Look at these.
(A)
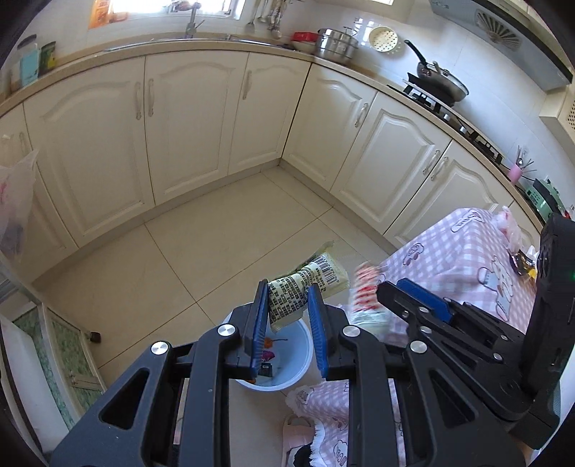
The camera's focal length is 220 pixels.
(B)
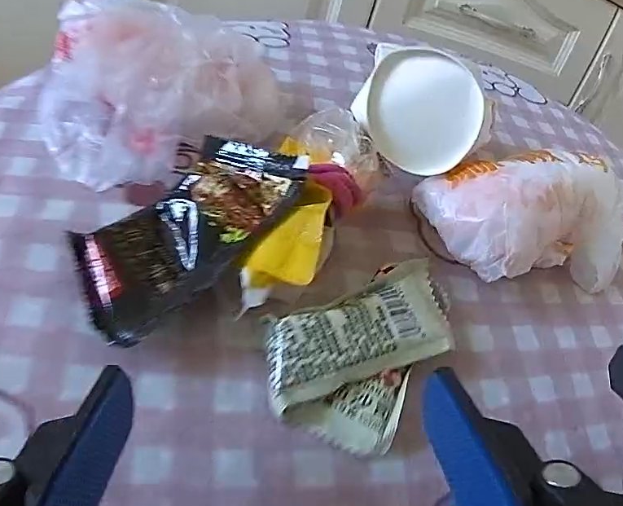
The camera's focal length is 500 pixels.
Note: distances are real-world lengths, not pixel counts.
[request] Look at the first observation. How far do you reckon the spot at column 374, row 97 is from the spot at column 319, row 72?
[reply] distance from the spot at column 374, row 97 to the spot at column 319, row 72 is roughly 34.2 cm
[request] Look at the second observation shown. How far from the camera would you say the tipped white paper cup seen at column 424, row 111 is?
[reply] Looking through the camera, the tipped white paper cup seen at column 424, row 111 is about 20.2 cm away.
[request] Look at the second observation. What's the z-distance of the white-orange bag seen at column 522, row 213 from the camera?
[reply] From where the picture was taken, the white-orange bag seen at column 522, row 213 is about 18.8 cm away.
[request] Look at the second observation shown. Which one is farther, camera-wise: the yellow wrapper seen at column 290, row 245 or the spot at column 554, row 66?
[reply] For the yellow wrapper seen at column 290, row 245 versus the spot at column 554, row 66, the deeper object is the spot at column 554, row 66.
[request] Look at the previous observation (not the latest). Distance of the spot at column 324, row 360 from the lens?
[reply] Seen from the camera, the spot at column 324, row 360 lies at a depth of 6.7 cm.
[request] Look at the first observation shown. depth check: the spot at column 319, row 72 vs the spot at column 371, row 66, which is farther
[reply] In terms of distance to the camera, between the spot at column 319, row 72 and the spot at column 371, row 66 the larger belongs to the spot at column 371, row 66.
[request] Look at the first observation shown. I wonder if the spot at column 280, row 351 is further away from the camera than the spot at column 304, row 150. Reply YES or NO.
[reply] NO
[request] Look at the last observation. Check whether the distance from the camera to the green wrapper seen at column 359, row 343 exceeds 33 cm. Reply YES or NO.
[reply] NO
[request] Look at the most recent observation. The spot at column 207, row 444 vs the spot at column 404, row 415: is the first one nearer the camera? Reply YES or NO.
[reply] YES
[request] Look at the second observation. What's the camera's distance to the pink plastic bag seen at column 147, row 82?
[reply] Along the camera's viewing axis, the pink plastic bag seen at column 147, row 82 is 19.8 cm out.
